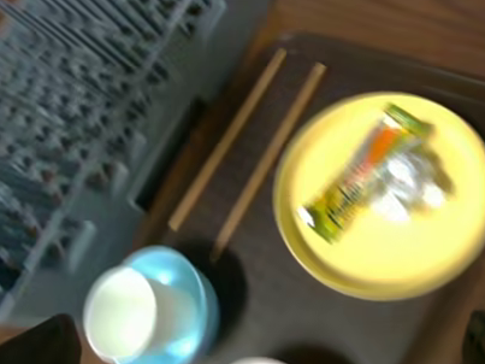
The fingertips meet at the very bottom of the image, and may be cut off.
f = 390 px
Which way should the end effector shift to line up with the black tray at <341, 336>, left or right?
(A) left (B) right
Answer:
(B) right
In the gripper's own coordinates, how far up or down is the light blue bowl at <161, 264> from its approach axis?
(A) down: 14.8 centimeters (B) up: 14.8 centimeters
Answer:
(A) down: 14.8 centimeters
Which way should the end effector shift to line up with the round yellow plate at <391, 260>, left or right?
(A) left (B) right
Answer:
(B) right
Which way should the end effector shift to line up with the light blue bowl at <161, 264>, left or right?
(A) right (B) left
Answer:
(B) left
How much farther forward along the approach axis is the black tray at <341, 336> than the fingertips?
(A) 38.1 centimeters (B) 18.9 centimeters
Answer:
(B) 18.9 centimeters
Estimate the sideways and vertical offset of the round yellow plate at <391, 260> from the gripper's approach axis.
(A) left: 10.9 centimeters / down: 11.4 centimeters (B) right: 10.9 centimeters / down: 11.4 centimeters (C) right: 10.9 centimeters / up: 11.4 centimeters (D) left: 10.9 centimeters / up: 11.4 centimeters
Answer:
(B) right: 10.9 centimeters / down: 11.4 centimeters
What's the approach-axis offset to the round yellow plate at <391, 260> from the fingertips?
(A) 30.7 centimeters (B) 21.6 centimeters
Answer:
(B) 21.6 centimeters
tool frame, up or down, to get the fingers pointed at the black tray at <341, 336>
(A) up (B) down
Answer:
(B) down
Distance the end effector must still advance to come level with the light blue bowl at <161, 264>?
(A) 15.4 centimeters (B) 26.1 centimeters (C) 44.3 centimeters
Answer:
(B) 26.1 centimeters
